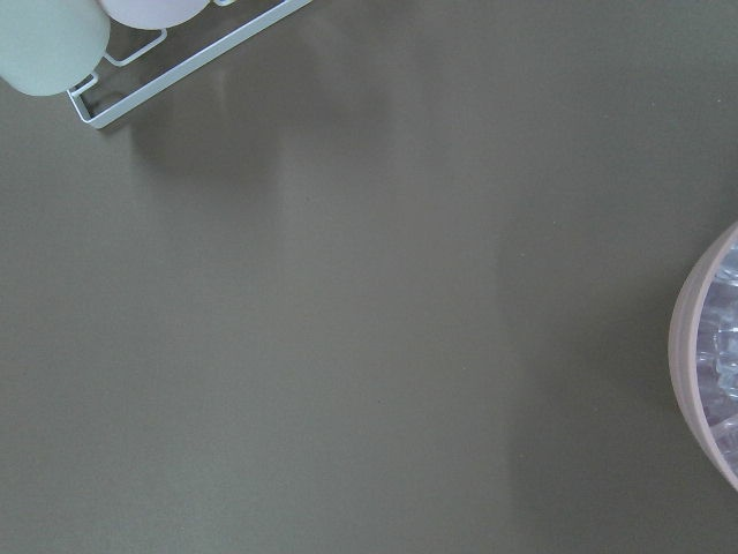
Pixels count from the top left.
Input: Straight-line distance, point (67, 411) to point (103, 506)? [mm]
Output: Approx. 73 mm.
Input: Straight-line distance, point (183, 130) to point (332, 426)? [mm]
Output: Approx. 238 mm.
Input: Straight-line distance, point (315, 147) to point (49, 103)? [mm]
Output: Approx. 207 mm.
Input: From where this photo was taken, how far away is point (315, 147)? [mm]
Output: Approx. 382 mm.
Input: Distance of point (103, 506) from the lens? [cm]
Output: Approx. 38.4 cm.
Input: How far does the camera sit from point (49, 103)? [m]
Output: Approx. 0.402 m.
